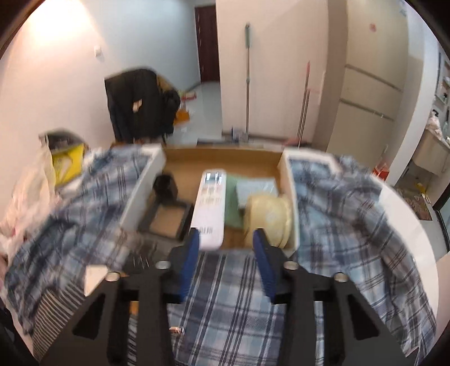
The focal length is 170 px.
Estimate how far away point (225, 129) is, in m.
1.75
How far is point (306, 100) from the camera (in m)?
1.10
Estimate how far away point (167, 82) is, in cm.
117.2
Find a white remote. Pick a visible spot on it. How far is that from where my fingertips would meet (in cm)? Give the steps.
Where the fingertips would meet: pixel (225, 235), depth ≈ 12.9 cm
White remote: pixel (213, 186), depth ≈ 27.0 cm
Ahead = object depth - fingertip depth = 27.0 - 12.9 = 14.1 cm
Right of the fingertips ≈ -1.8 cm
Down from the fingertips ≈ -3.9 cm
Straight-line distance = √(ahead² + right² + down²) = √(14.1² + (-1.8)² + (-3.9)²) = 14.7 cm
